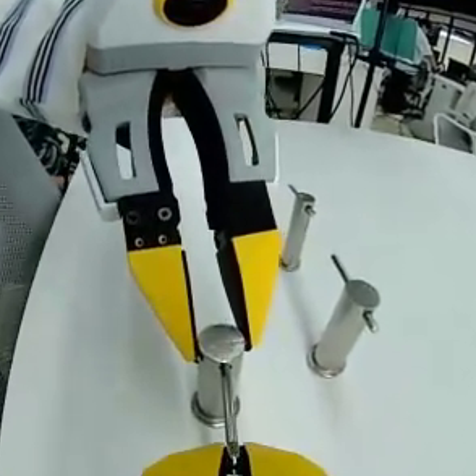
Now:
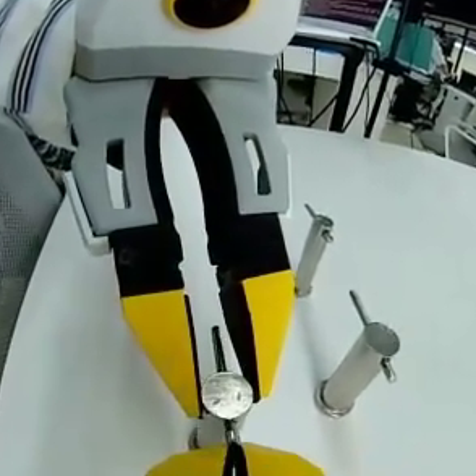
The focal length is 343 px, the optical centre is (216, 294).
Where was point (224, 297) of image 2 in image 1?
[219, 256]
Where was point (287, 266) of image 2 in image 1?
[274, 226]
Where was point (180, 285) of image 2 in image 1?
[178, 242]
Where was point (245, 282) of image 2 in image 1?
[235, 239]
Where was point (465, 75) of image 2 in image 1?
[452, 63]
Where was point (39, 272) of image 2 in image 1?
[45, 262]
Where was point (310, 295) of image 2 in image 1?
[299, 269]
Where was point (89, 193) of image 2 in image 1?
[101, 166]
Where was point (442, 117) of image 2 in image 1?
[431, 106]
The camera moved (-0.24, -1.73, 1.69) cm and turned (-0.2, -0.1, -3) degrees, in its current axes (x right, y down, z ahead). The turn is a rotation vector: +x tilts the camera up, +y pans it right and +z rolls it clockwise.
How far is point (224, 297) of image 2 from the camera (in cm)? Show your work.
In image 1: (219, 256)
Lens distortion: small
Corrected for the turn = (219, 256) rotated by (0.2, 0.1, 3) degrees = (222, 255)
Parallax in y = 255 - 297 = -42 px
Pixels from centre = 255 - 294 = -39 px
Depth = (focal length · move down - pixels from centre · move ahead) / parallax = (343 · (-1.73) - (-39) · 1.69) / (-42) = (-593.39 - (-65.91)) / (-42) = -527.48 / (-42) = 12.6 cm
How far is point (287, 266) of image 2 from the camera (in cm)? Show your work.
In image 1: (274, 226)
Lens distortion: small
Corrected for the turn = (274, 226) rotated by (0.2, 0.1, 3) degrees = (278, 228)
Parallax in y = 228 - 266 = -38 px
Pixels from centre = 228 - 294 = -66 px
Depth = (focal length · move down - pixels from centre · move ahead) / parallax = (343 · (-1.73) - (-66) · 1.69) / (-38) = (-593.39 - (-111.54)) / (-38) = -481.85 / (-38) = 12.7 cm
